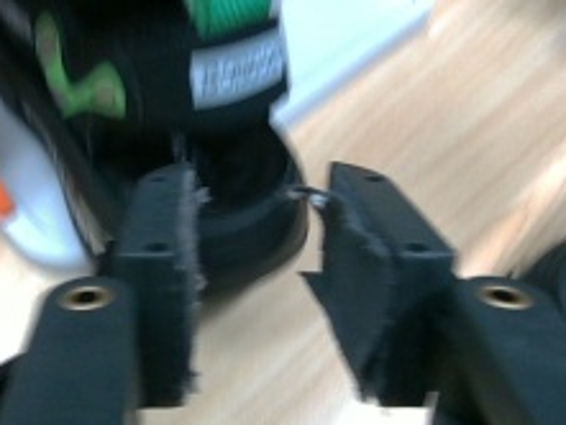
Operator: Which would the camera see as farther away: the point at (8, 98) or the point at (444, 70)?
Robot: The point at (444, 70).
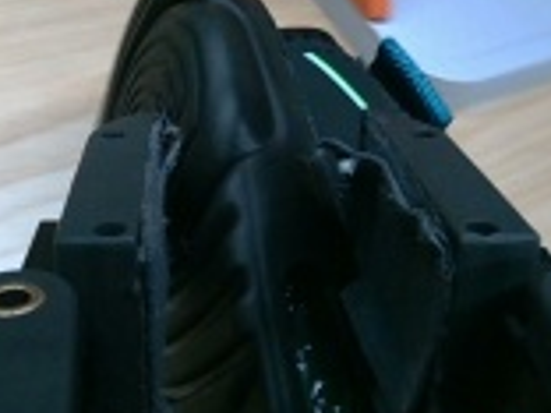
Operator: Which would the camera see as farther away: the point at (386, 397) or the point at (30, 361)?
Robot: The point at (386, 397).
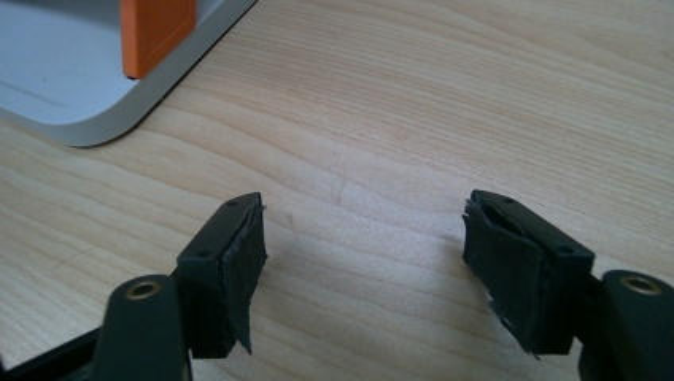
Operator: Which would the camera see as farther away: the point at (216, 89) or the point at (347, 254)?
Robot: The point at (216, 89).
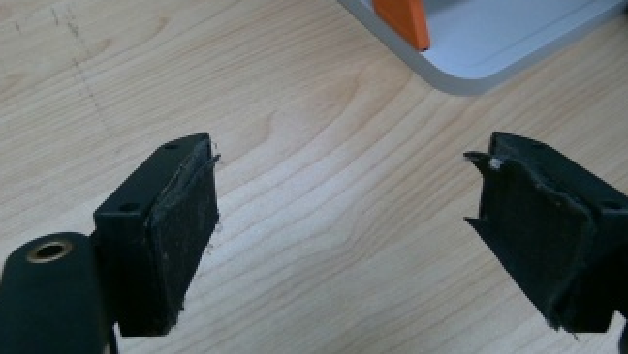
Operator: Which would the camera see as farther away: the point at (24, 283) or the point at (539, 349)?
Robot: The point at (539, 349).
